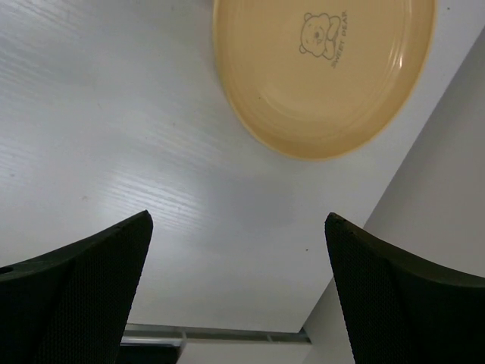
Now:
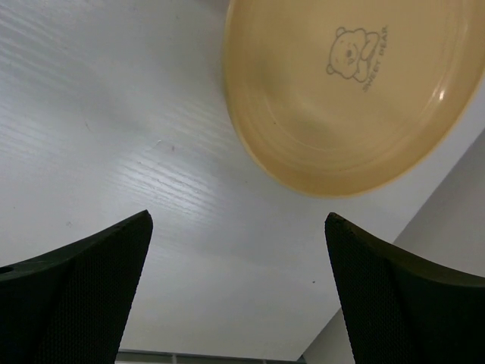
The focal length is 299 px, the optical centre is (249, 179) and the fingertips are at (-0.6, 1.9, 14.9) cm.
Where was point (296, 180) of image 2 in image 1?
[285, 146]
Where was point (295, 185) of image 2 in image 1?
[284, 149]
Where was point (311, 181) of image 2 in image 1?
[297, 146]
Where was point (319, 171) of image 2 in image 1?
[303, 138]
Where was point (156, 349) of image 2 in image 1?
[163, 323]
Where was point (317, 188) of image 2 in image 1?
[303, 151]
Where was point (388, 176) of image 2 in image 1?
[363, 137]
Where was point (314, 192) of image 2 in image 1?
[301, 155]
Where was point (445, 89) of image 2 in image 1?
[402, 58]
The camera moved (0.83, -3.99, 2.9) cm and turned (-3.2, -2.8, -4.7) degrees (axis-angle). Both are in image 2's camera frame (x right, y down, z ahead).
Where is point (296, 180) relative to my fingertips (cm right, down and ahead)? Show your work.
Match in image 1: (285, 146)
Lens distortion: small
With the camera's turn undone = (285, 146) rotated by (3.2, 2.8, 4.7) degrees = (304, 132)
Shift in y = 132 - 180 = -48 px
Pixels from centre = 132 - 179 = -47 px
Depth = (focal length · move down - pixels from centre · move ahead) / shift = (299 · (-3.99) - (-47) · 2.9) / (-48) = (-1193.01 - (-136.3)) / (-48) = -1056.71 / (-48) = 22.0 cm
Right of the camera = (x - centre x) · depth / focal length = (296 - 249) · 22.0 / 299 = 3.5 cm
Down from the camera = (y - centre y) · depth / focal length = (180 - 179) · 22.0 / 299 = 0.1 cm
Offset = (right, down, depth) - fingertips = (3.5, 0.1, 22.0) - (-0.6, 1.9, 14.9) = (4.1, -1.8, 7.1) cm
Would closing now pinch that exact spot? no
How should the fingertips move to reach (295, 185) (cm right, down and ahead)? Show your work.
Match in image 1: (284, 149)
Lens distortion: small
With the camera's turn undone = (284, 149) rotated by (3.2, 2.8, 4.7) degrees = (302, 135)
Shift in y = 135 - 185 = -50 px
Pixels from centre = 135 - 179 = -44 px
Depth = (focal length · move down - pixels from centre · move ahead) / shift = (299 · (-3.99) - (-44) · 2.9) / (-50) = (-1193.01 - (-127.6)) / (-50) = -1065.41 / (-50) = 21.3 cm
Right of the camera = (x - centre x) · depth / focal length = (295 - 249) · 21.3 / 299 = 3.3 cm
Down from the camera = (y - centre y) · depth / focal length = (185 - 179) · 21.3 / 299 = 0.4 cm
Offset = (right, down, depth) - fingertips = (3.3, 0.4, 21.3) - (-0.6, 1.9, 14.9) = (3.9, -1.5, 6.4) cm
Would closing now pinch that exact spot? no
